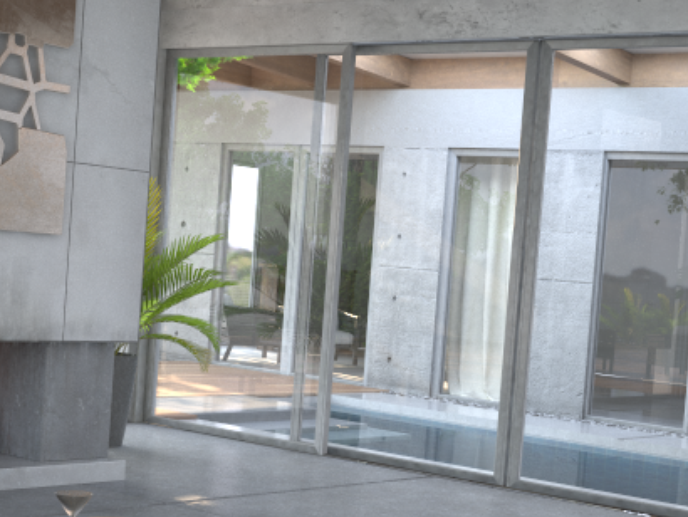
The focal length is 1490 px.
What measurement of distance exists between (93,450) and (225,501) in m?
0.93

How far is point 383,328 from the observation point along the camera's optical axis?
9791 millimetres

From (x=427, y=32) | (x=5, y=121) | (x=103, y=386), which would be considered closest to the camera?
(x=5, y=121)

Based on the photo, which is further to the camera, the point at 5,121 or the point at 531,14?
the point at 531,14

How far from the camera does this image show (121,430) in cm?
976

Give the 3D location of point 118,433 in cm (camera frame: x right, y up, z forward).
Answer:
(-144, -113, 974)

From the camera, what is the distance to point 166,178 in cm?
1115

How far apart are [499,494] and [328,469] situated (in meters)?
1.19

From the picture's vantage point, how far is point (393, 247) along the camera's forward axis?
977 centimetres

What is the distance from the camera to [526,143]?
9077mm

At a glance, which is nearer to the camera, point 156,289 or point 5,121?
point 5,121

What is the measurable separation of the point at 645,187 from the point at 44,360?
11.4ft

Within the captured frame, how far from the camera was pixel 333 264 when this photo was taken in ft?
32.8

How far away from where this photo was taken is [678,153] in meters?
8.36

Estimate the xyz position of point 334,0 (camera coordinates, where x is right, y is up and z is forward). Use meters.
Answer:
(-0.05, 1.69, 10.00)

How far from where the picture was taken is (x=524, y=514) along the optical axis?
806 centimetres

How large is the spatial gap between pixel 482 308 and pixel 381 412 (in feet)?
3.49

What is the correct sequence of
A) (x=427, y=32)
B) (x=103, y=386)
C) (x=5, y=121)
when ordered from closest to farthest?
(x=5, y=121) → (x=103, y=386) → (x=427, y=32)

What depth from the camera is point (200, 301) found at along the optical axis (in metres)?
10.9

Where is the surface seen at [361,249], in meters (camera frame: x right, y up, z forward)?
(0.12, 0.06, 9.95)

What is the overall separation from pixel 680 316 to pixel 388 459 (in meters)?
2.35

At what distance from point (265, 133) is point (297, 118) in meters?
0.31

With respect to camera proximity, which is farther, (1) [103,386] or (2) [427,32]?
(2) [427,32]
